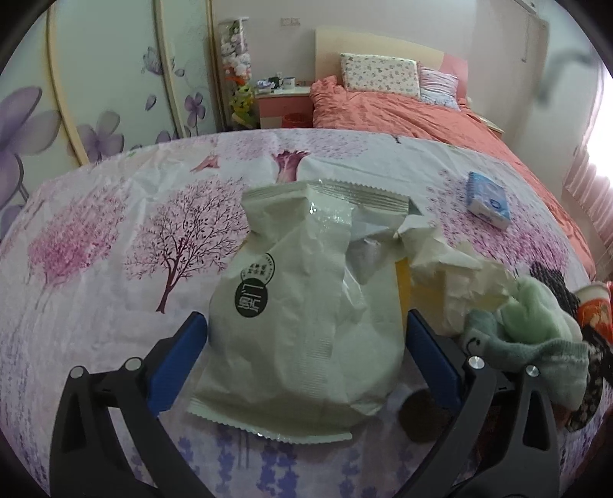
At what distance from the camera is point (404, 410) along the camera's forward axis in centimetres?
9.7

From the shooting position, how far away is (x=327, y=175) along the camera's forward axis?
23.1cm

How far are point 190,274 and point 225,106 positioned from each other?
7.218 feet

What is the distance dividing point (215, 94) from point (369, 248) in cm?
220.8

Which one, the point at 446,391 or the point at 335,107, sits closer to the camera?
the point at 446,391

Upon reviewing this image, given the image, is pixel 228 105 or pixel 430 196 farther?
pixel 228 105

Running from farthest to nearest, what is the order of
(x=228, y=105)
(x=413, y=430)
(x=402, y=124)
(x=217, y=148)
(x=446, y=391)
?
(x=228, y=105) > (x=402, y=124) > (x=217, y=148) > (x=413, y=430) > (x=446, y=391)

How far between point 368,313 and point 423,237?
0.182 feet

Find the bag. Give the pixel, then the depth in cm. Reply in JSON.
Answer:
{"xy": [307, 307], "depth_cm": 9.4}

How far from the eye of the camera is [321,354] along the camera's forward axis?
0.087 meters

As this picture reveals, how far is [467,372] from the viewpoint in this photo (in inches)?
2.34

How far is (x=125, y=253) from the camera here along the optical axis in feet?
0.535

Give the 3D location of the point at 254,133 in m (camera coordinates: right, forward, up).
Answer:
(-0.073, 0.307, 0.170)

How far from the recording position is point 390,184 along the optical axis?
8.78 inches

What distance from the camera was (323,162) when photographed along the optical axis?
24.8 centimetres

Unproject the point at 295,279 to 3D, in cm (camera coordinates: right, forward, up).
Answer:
(-0.4, 9.9, -1.2)

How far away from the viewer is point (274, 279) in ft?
0.331
